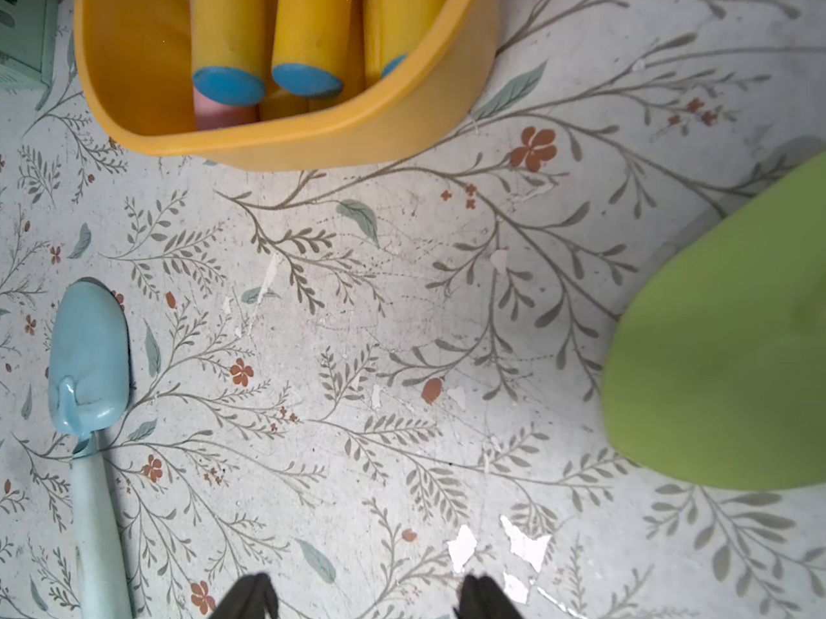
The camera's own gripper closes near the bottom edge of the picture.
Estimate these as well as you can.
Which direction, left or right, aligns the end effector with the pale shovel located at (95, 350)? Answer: left
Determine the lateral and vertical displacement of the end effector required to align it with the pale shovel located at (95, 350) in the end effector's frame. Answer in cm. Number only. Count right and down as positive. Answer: [-16.7, 2.8]
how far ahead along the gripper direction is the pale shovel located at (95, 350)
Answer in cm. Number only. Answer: 17.1
